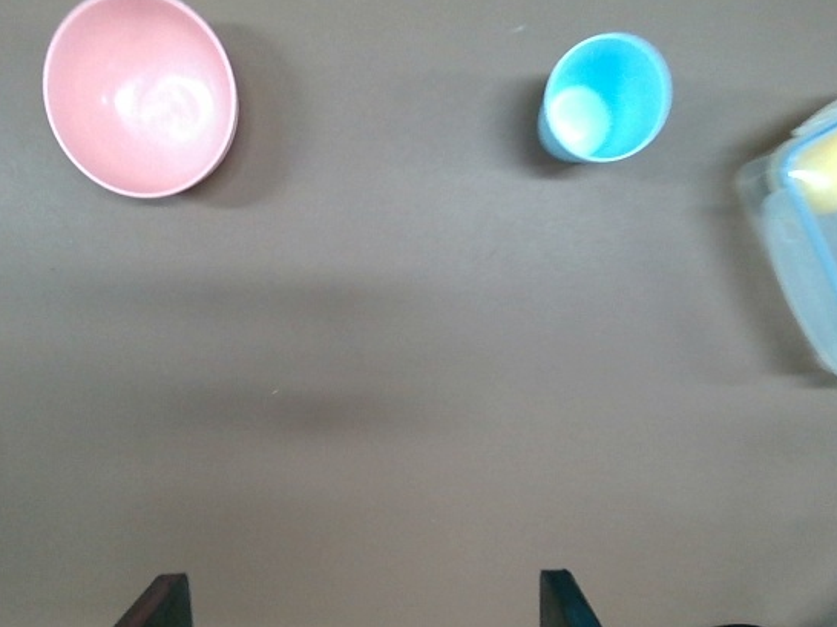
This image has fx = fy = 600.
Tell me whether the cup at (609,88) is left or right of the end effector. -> right
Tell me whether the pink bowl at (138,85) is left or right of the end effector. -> left
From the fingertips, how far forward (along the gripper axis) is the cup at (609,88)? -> about 28.3 centimeters
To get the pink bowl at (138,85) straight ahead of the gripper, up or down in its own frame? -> up
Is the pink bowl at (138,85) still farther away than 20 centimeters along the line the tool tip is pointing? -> yep
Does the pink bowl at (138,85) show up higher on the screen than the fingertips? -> yep
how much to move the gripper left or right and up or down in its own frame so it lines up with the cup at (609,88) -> right 15.8 centimeters; up 22.5 centimeters
